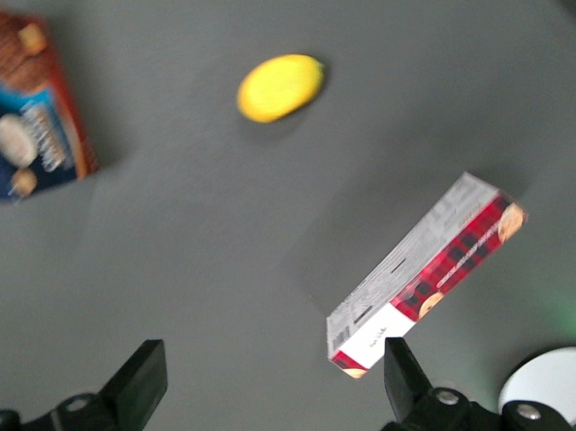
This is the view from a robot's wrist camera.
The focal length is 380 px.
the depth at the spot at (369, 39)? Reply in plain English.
It's about 37.4 centimetres away.

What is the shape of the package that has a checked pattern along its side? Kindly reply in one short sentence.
It is a long rectangular box.

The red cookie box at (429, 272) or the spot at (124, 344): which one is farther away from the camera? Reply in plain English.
The spot at (124, 344) is farther.

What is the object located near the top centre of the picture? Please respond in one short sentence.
It is a yellow fruit that resembles a lemon or a mango.

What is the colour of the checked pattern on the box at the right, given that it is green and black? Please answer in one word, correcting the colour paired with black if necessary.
Red

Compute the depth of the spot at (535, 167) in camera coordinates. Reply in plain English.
It's about 40.6 centimetres away.

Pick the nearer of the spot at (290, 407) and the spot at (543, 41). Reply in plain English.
Closer: the spot at (543, 41)

